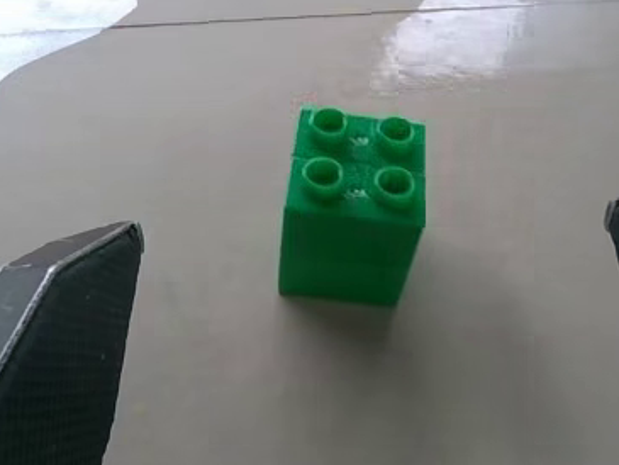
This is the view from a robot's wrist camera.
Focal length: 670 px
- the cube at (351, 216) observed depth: 13.9 centimetres
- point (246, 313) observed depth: 16.3 centimetres
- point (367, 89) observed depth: 21.3 centimetres
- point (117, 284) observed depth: 9.0 centimetres
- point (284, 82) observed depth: 21.3 centimetres
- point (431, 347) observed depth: 16.0 centimetres
